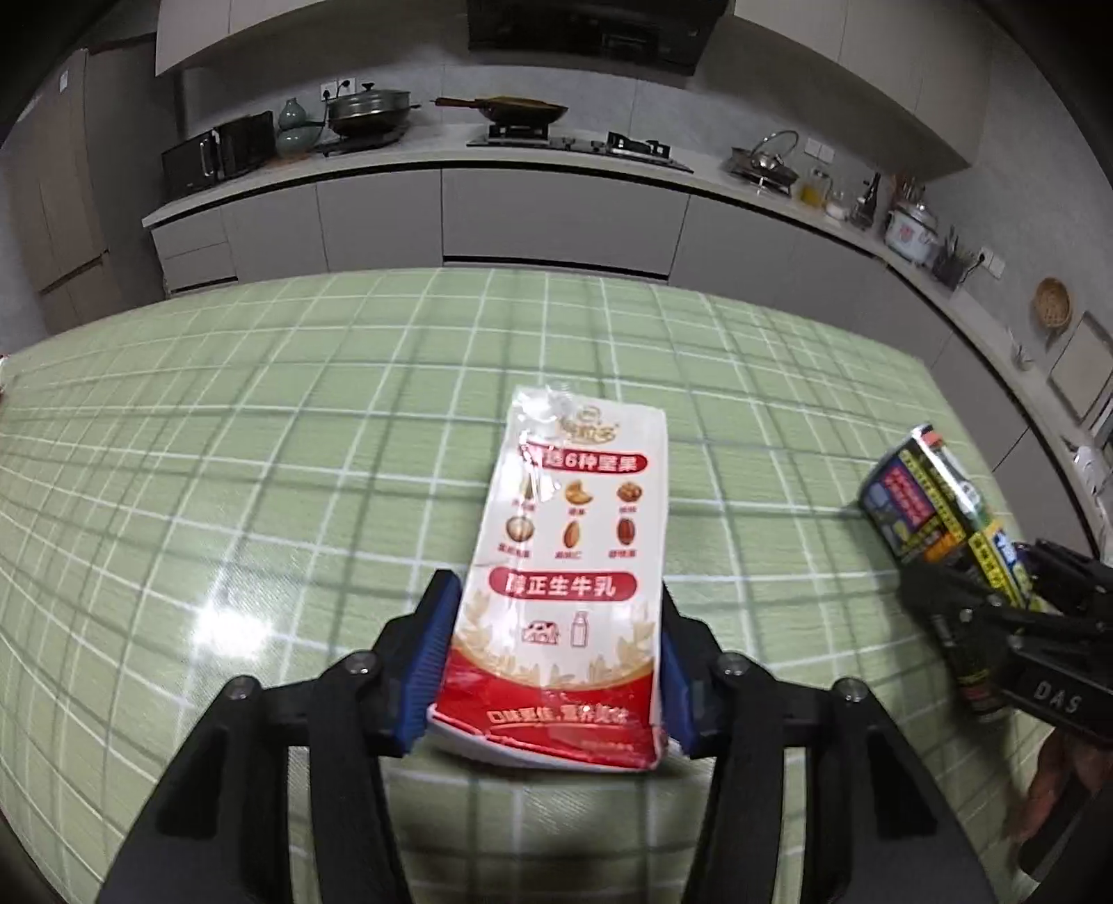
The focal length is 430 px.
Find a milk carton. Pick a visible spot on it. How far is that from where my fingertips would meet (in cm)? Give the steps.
Where the fingertips would meet: at (542, 585), depth ≈ 13.1 cm
Milk carton: at (571, 578), depth ≈ 10.4 cm
Forward = object depth - fingertip depth = 10.4 - 13.1 = -2.7 cm
Right of the fingertips ≈ 0.7 cm
Down from the fingertips ≈ -0.9 cm
Distance = √(forward² + right² + down²) = √((-2.7)² + 0.7² + (-0.9)²) = 2.9 cm
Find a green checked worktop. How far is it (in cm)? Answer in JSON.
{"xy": [244, 487], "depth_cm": 14.8}
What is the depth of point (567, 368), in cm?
20.9
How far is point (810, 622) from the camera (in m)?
0.13
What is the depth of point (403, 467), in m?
0.16
